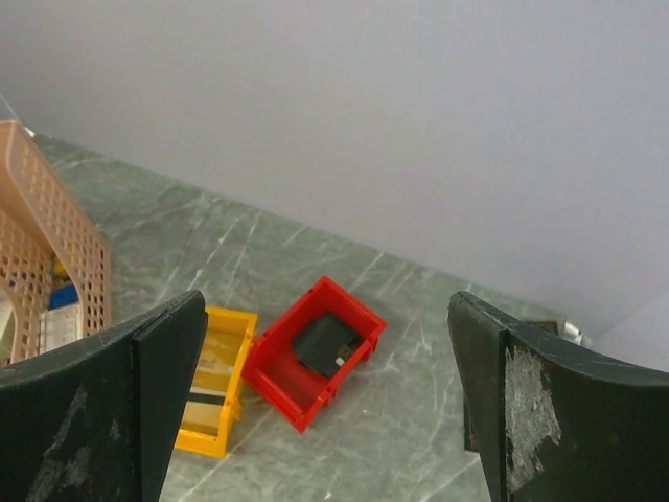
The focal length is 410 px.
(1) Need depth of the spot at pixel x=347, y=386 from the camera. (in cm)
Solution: It's about 60.0 centimetres away.
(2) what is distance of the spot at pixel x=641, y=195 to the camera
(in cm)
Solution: 45.2 centimetres.
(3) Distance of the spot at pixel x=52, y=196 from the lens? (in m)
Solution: About 0.538 metres.
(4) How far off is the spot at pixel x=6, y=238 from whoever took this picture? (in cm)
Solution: Around 56.3 centimetres.
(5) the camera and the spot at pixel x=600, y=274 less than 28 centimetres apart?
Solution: no
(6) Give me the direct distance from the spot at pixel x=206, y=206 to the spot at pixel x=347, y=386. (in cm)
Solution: Roughly 42.4 centimetres in a straight line.
